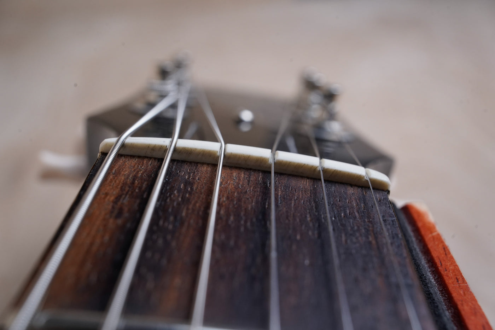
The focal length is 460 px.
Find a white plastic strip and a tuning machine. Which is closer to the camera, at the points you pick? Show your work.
White plastic strip: pixel (252, 159), depth ≈ 6.7 cm
Tuning machine: pixel (320, 108), depth ≈ 11.6 cm
Comparison: 6.7 < 11.6
Closer to the camera: white plastic strip
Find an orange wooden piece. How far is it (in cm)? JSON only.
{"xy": [446, 267], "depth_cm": 6.3}
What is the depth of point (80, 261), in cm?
5.1
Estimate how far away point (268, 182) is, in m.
0.065
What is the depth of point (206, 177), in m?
0.064
